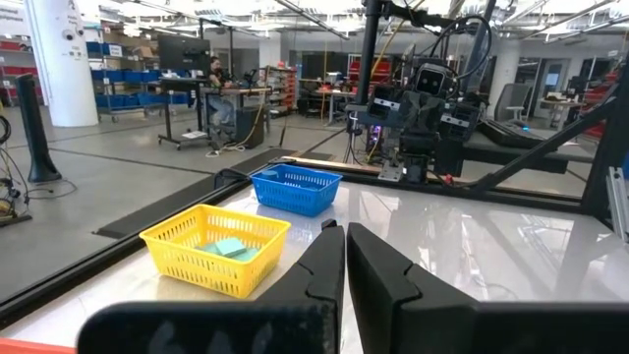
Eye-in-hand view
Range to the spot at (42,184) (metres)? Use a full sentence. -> Along the camera's viewing axis, the spot at (42,184) is 2.616 m out.
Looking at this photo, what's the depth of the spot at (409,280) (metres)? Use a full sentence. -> The camera is separated from the spot at (409,280) by 0.065 m.
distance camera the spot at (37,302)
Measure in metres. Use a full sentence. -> In camera coordinates, the spot at (37,302) has a depth of 0.337 m.
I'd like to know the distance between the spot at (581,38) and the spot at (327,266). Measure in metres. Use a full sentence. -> Taking depth into account, the spot at (581,38) and the spot at (327,266) are 4.527 m apart.
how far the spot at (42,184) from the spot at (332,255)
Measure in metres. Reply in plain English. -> Straight-line distance, the spot at (42,184) to the spot at (332,255): 3.418 m.
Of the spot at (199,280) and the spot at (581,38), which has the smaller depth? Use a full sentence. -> Between the spot at (199,280) and the spot at (581,38), the one that comes first in depth is the spot at (199,280).
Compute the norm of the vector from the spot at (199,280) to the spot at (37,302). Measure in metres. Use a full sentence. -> The estimated distance from the spot at (37,302) to the spot at (199,280) is 0.165 m.
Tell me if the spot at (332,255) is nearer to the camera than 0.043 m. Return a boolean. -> false
